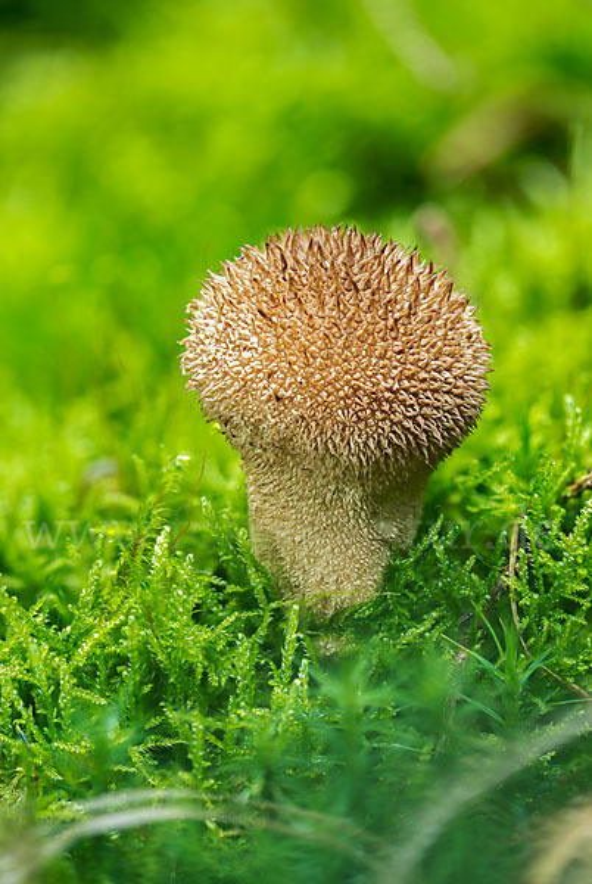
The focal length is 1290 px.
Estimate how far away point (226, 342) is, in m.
0.157
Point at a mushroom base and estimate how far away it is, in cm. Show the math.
Pixel: (330, 526)
Opposite edges: (251, 523), (416, 528)
Span in pixels = sqrt((416 - 251)**2 + (528 - 523)**2) = 165 px
Real span ~ 2.1 cm
Distance = focal length * real span / span in pixels = 1290 * 2.1 / 165 = 16.4 cm
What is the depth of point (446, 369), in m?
0.157
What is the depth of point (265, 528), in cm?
17.0
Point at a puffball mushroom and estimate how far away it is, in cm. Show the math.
Pixel: (335, 398)
Opposite edges: (332, 230), (340, 607)
Span in pixels = sqrt((340 - 332)**2 + (607 - 230)**2) = 377 px
Real span ~ 4.6 cm
Distance = focal length * real span / span in pixels = 1290 * 4.6 / 377 = 15.7 cm
